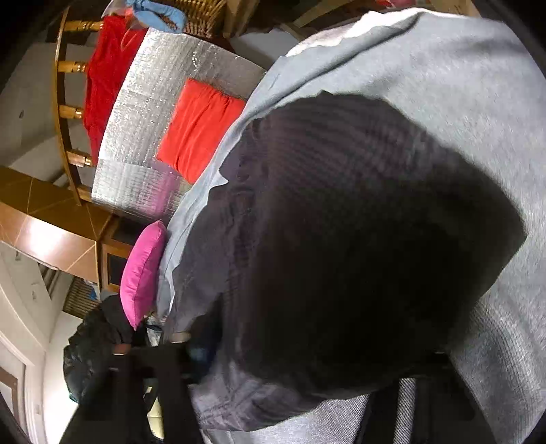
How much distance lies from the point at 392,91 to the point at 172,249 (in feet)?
2.287

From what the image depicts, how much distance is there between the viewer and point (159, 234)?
2.001 feet

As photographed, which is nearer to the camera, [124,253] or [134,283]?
[134,283]

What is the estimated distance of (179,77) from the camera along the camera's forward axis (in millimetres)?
621

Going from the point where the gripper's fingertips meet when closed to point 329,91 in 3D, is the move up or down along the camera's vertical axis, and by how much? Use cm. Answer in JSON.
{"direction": "up", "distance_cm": 21.5}

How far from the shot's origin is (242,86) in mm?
726

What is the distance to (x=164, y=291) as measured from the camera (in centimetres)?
68.9

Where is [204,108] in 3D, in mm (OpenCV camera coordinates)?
(-272, -501, 648)

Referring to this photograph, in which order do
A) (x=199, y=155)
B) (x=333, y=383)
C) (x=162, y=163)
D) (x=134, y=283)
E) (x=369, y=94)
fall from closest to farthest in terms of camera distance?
1. (x=333, y=383)
2. (x=369, y=94)
3. (x=134, y=283)
4. (x=199, y=155)
5. (x=162, y=163)

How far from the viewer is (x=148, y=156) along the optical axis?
2.689 feet

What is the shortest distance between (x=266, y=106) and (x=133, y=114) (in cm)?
78.3

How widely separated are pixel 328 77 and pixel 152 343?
39.51 inches

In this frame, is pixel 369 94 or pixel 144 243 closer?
pixel 369 94

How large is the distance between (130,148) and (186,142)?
1.124 ft

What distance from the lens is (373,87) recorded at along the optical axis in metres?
0.139

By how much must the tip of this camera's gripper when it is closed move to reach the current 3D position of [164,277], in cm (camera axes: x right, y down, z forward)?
(-40.4, 9.8, 54.4)

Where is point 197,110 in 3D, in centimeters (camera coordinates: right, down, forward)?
(-30.8, -50.8, 66.0)

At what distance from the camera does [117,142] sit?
0.702 metres

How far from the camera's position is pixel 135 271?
1.975 ft

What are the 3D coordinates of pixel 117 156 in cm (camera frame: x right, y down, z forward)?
(-77.9, -41.0, 74.3)

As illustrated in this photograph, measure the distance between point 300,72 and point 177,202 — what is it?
0.969 m

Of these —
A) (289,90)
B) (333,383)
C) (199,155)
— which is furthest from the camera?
(199,155)

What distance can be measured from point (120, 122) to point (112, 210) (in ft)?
1.628

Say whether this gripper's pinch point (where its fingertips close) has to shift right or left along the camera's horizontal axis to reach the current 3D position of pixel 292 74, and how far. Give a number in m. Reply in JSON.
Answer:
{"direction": "right", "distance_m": 0.030}

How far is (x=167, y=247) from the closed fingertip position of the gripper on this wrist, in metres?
0.645

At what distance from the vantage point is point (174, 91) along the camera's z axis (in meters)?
0.661

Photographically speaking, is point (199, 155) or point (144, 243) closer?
point (144, 243)
